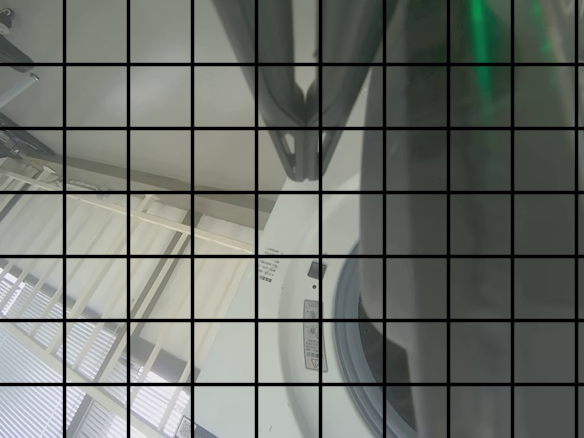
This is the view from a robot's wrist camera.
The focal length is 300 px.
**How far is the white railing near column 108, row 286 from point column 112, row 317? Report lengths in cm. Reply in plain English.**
As the crow flies, the white railing near column 108, row 286 to point column 112, row 317 is 17 cm.

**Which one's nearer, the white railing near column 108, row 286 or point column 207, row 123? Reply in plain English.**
In this photo, of the white railing near column 108, row 286 and point column 207, row 123, the one closer to the camera is point column 207, row 123.

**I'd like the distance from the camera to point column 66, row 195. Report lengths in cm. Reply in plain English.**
Point column 66, row 195 has a depth from the camera of 180 cm.

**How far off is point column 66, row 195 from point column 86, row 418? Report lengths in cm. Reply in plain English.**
The vector from point column 86, row 418 to point column 66, row 195 has a length of 122 cm.

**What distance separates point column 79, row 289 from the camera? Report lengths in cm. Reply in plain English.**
From the lens, point column 79, row 289 is about 147 cm away.

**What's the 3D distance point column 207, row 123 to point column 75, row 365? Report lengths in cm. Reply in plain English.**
Between point column 207, row 123 and point column 75, row 365, the distance is 113 cm.

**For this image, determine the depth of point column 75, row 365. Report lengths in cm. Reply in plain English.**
In this image, the depth of point column 75, row 365 is roughly 123 cm.

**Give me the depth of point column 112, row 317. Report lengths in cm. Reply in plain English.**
In camera coordinates, point column 112, row 317 has a depth of 135 cm.

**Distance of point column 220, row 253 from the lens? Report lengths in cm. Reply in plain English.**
Relative to the camera, point column 220, row 253 sits at a depth of 144 cm.

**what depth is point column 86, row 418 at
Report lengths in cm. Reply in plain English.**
The depth at point column 86, row 418 is 125 cm.

